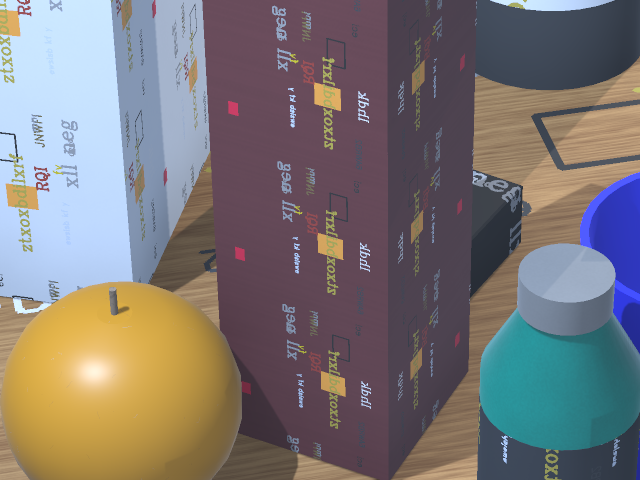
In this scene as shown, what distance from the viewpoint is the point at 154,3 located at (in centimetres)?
94.3

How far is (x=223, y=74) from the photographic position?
2.691ft

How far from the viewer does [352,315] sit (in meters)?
0.854

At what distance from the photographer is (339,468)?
0.898m

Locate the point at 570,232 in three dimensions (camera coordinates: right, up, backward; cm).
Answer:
(10.0, 0.3, -100.8)

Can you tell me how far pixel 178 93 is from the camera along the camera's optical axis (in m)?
0.994

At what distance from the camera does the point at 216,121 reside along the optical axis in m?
0.833

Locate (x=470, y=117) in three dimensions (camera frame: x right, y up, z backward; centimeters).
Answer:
(5.2, 4.2, -86.8)

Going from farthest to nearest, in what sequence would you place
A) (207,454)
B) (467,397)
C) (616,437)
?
(467,397) → (207,454) → (616,437)

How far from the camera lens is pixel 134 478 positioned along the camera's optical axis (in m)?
0.838

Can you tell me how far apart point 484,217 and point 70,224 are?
0.158 meters

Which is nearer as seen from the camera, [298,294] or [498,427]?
[498,427]

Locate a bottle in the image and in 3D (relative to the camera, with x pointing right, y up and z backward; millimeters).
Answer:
(560, 376), at (74, -42, -784)

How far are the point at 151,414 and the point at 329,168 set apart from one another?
0.100 meters

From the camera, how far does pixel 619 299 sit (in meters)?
0.818

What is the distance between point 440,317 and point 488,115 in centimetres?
20.0

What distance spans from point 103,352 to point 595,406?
0.543 ft

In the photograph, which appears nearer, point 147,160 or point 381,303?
point 381,303
